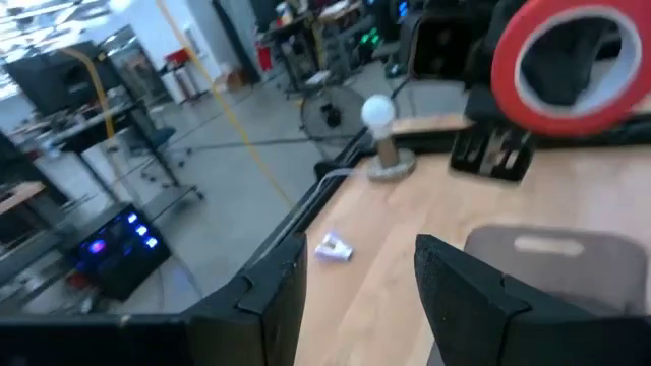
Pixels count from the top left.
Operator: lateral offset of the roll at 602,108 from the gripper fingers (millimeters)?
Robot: right 112 mm
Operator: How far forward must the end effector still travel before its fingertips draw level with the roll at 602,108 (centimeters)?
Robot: 5.3 cm
